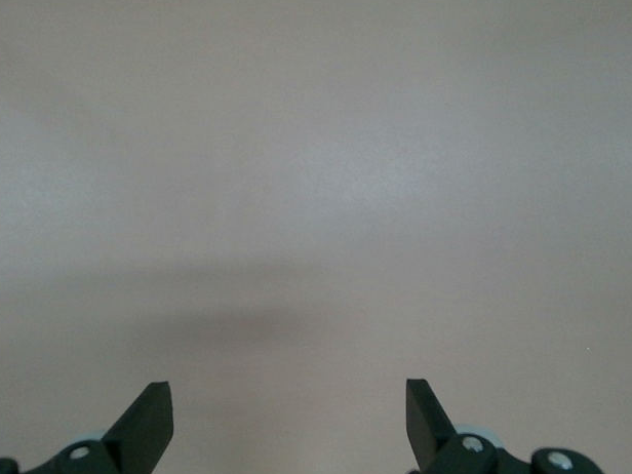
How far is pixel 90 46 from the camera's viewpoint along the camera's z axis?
23.16 inches

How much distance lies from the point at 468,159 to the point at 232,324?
440 mm

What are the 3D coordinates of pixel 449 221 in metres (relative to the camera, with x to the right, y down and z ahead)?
(0.204, -0.024, 0.606)

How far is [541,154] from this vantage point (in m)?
0.602

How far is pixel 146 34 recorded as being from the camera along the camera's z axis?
1.929 feet

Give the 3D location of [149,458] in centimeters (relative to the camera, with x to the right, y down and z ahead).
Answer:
(-5.5, 7.3, 12.9)

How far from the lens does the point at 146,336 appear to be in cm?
61.2

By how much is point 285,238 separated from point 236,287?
0.107 meters

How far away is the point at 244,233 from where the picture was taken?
0.605m

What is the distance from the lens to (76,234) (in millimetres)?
603

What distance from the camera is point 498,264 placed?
24.03 inches

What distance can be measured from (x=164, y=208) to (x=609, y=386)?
75.1 cm

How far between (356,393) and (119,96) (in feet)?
1.904

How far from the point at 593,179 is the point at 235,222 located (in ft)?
1.808

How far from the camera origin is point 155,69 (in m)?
0.591

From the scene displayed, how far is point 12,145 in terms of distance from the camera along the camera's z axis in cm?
59.5

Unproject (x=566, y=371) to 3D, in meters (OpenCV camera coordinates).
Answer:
(0.397, 0.213, 0.620)

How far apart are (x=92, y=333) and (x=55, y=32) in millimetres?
457
